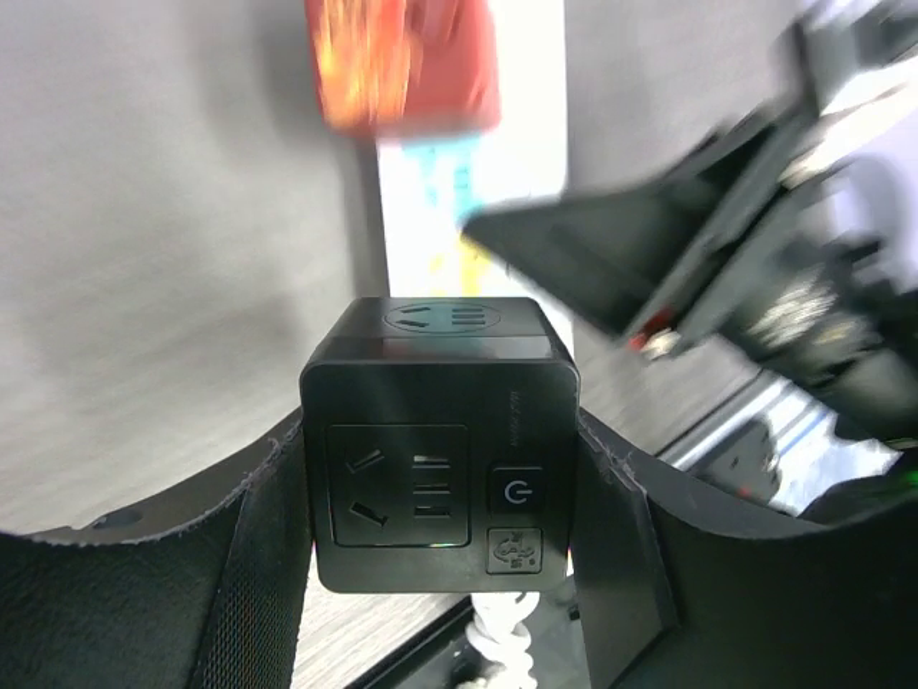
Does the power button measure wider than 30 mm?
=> no
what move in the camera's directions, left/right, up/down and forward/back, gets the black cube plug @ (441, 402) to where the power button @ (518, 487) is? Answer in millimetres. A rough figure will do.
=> right by 16 mm; down by 19 mm; forward by 5 mm
